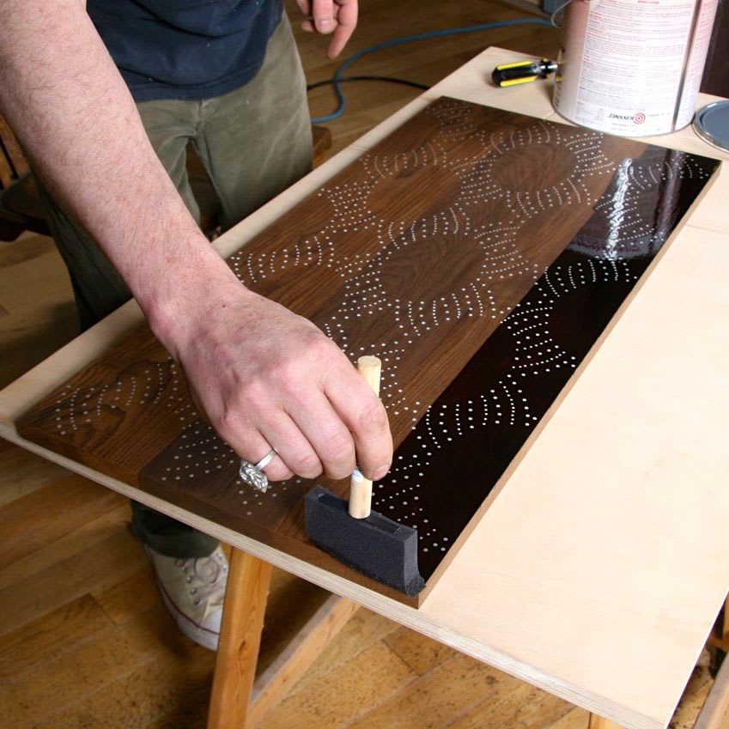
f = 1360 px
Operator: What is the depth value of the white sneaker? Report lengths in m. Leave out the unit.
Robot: 2.70
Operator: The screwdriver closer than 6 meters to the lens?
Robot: Yes.
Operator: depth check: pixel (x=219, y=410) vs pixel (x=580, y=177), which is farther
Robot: pixel (x=580, y=177)
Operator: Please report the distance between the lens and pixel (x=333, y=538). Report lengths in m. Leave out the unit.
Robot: 1.77
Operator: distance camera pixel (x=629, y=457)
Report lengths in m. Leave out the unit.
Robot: 1.91
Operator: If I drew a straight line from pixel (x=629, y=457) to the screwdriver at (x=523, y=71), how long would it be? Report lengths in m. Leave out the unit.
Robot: 1.07
